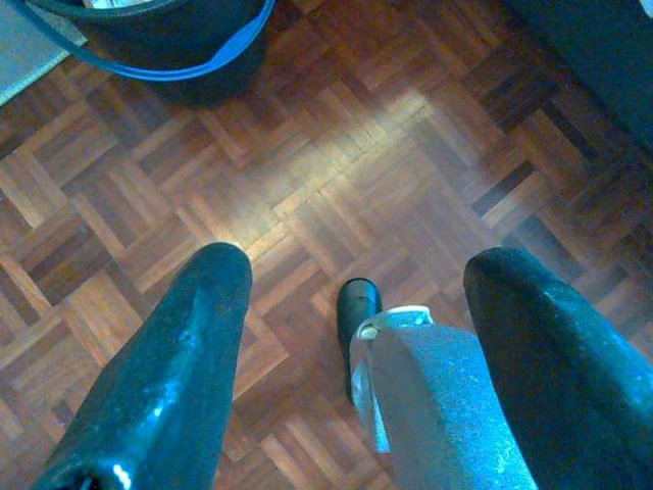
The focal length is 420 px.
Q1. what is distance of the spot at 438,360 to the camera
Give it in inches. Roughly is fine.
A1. 7 inches.

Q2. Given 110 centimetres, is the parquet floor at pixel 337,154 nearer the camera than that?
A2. Yes.

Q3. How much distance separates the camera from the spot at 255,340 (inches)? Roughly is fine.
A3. 25 inches.

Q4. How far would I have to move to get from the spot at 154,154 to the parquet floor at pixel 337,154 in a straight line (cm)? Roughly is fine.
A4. 30 centimetres.

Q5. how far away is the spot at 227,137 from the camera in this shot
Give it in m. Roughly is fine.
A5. 0.67 metres.

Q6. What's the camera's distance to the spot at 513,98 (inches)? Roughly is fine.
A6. 26 inches.

